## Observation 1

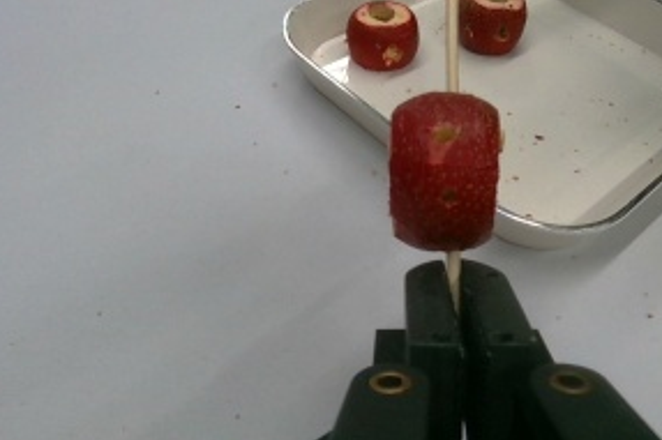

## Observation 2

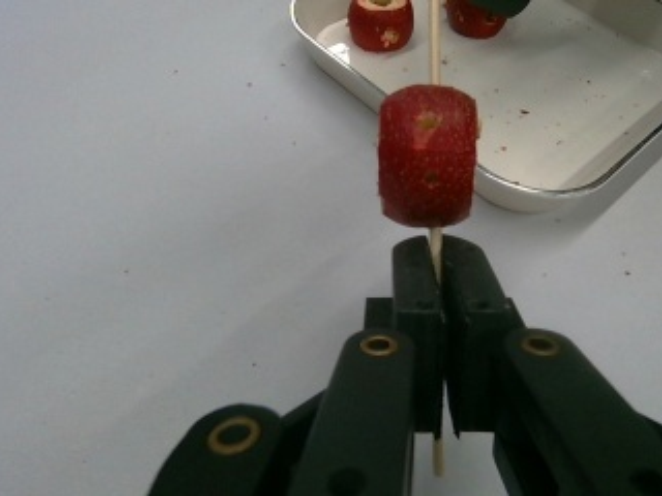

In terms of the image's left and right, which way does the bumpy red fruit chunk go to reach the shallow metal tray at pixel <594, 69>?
Right.
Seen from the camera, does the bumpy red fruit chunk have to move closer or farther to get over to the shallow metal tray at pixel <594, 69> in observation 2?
Farther.
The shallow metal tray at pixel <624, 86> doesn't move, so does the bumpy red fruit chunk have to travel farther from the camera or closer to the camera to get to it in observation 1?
Farther.
